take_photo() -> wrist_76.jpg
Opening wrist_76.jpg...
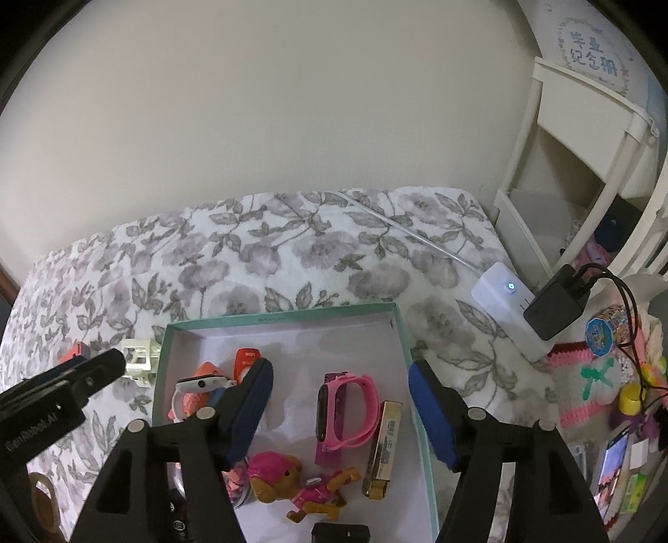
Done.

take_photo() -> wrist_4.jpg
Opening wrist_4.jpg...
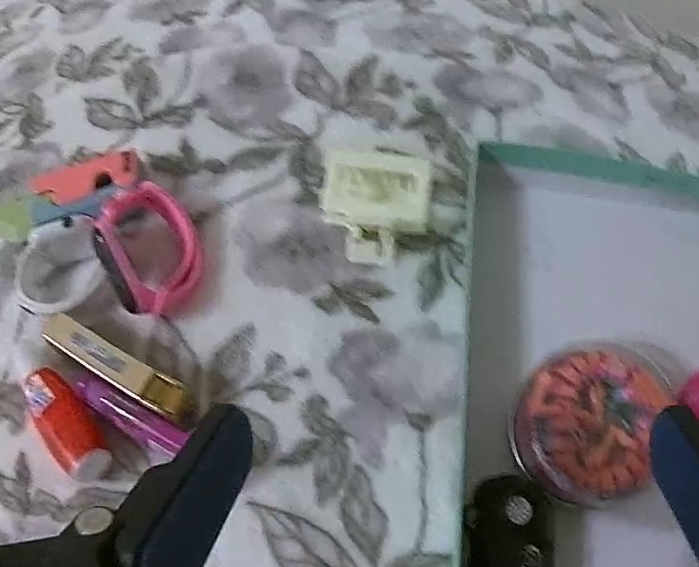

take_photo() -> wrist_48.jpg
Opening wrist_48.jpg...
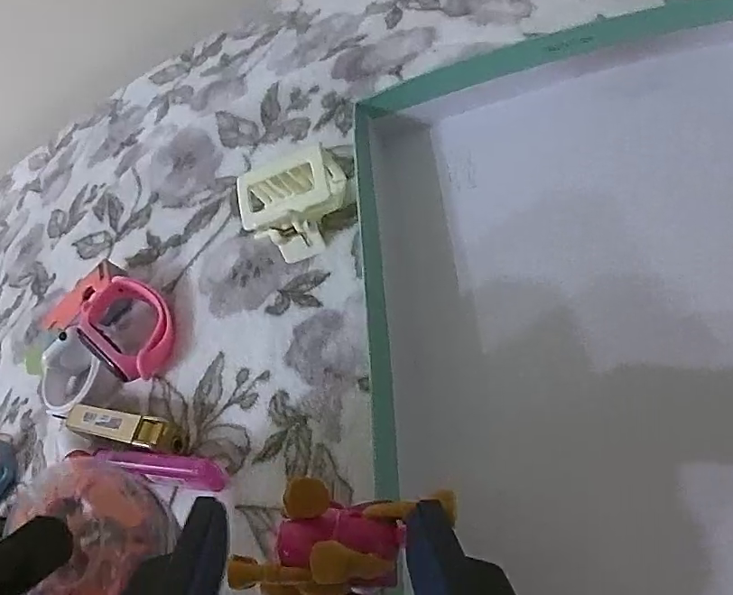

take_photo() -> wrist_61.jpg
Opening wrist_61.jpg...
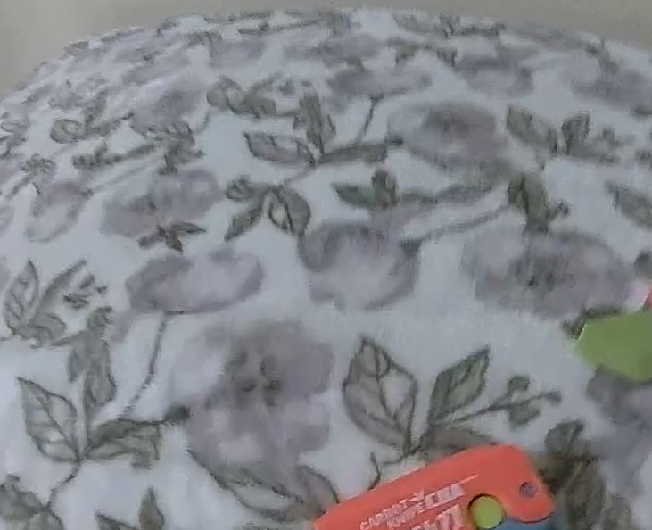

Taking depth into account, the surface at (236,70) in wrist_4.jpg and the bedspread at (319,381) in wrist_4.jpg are 22 centimetres apart.
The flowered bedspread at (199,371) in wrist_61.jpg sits 22 centimetres from the camera.
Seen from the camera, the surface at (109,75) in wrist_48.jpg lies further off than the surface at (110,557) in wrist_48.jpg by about 38 centimetres.
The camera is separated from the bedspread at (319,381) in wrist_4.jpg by 24 centimetres.
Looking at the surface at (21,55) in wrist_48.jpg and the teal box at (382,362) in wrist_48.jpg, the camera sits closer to the teal box at (382,362) in wrist_48.jpg.
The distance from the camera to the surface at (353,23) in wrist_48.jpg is 38 centimetres.
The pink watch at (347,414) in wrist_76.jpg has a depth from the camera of 20 centimetres.
